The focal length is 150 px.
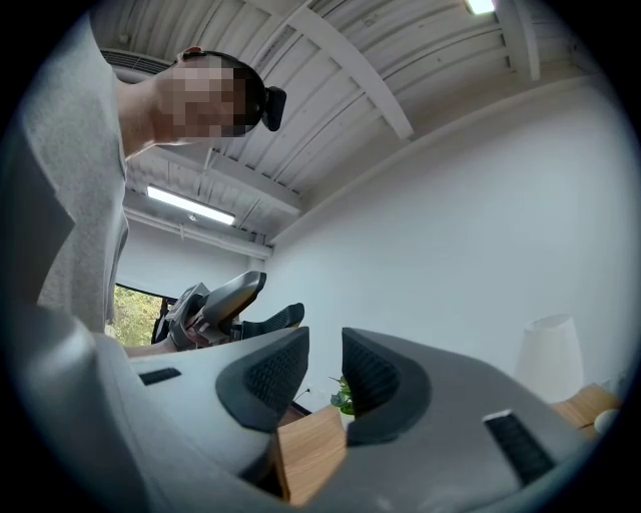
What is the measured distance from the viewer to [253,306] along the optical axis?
316.2cm

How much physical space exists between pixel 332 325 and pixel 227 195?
2519mm

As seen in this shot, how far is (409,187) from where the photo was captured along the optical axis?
120.3 cm

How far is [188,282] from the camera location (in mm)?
2519

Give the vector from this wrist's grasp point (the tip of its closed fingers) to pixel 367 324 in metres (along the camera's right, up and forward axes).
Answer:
(0.419, -0.570, 1.148)

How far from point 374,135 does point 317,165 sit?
0.770m

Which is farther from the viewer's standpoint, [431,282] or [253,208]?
[253,208]

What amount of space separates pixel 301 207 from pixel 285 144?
0.936 metres

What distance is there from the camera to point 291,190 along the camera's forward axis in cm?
218.1

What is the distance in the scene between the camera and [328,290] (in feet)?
5.540

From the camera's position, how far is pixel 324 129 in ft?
4.377

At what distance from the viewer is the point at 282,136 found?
138.9cm

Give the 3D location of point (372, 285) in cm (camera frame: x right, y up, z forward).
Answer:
(46.1, -27.4, 131.1)

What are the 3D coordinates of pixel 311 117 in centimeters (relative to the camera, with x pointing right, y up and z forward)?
(-9.1, 137.3, 120.3)

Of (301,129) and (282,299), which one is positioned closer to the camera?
(301,129)

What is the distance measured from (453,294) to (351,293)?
88.5 cm

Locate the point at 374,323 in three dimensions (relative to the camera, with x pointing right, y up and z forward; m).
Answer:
(0.462, -0.597, 1.212)

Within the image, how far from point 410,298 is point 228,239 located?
2858 mm

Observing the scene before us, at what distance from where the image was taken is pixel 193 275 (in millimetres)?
2615

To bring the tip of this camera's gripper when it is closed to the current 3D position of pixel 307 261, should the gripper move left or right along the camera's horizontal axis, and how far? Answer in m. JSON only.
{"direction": "left", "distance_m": 0.173}

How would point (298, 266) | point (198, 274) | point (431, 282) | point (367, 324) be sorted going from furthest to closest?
1. point (198, 274)
2. point (298, 266)
3. point (367, 324)
4. point (431, 282)

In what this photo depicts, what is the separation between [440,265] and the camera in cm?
92.1

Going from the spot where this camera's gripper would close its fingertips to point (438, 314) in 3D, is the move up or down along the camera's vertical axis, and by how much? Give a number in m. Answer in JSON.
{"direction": "down", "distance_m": 0.362}

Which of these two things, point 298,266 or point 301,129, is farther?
point 298,266

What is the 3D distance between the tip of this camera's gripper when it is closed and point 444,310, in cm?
117.0

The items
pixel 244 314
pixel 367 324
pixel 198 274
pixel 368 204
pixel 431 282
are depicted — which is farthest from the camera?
pixel 244 314

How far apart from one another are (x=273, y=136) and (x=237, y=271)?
9.594 ft
